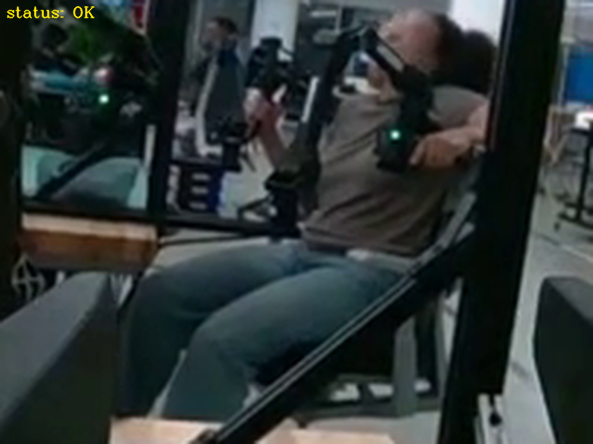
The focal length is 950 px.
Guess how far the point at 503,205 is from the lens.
~70.8 centimeters.
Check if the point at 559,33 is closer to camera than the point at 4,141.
No.
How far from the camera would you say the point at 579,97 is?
~544.9 centimeters.
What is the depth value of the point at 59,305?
~9.6 centimeters.
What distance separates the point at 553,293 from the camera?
~10.4 centimeters.
